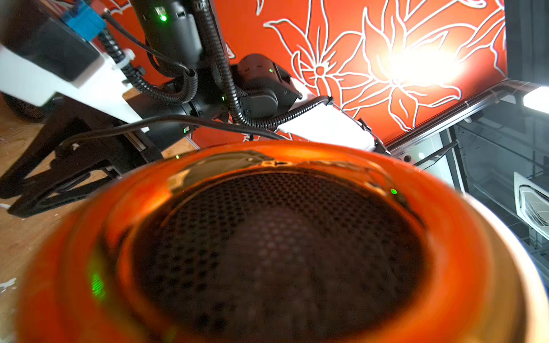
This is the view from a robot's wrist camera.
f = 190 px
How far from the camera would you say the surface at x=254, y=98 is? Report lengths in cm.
It's about 22 cm away.
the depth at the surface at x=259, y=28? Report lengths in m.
The surface at x=259, y=28 sits about 0.54 m away.
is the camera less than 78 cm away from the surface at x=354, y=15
yes
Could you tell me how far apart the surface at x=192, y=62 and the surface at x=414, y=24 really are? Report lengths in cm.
That's roughly 64 cm.
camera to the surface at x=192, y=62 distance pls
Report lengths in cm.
I'd say 19 cm.
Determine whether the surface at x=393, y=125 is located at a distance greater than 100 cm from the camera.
no
